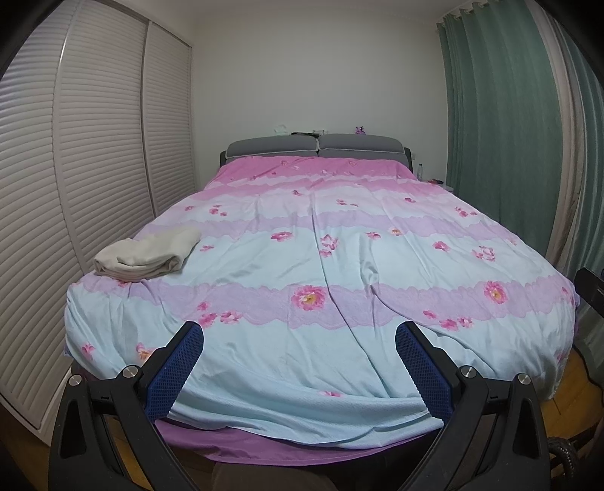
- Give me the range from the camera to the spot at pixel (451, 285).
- 48 centimeters
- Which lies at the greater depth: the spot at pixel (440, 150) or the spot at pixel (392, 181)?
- The spot at pixel (440, 150)
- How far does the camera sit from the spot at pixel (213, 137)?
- 221 centimeters
